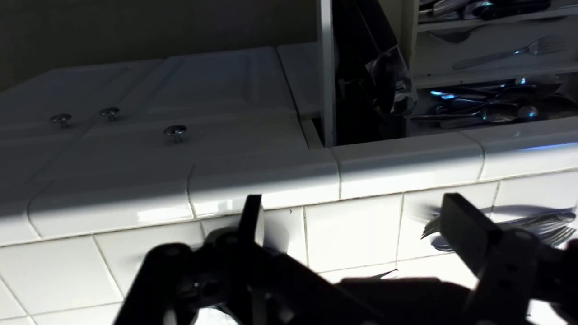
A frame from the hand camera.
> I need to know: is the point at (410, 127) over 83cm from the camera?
nope
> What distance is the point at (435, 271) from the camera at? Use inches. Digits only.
16.9
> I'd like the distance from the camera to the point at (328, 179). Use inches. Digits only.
13.6
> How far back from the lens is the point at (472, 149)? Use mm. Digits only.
351
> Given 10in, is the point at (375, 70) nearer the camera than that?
nope
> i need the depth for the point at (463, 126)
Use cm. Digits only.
47.5
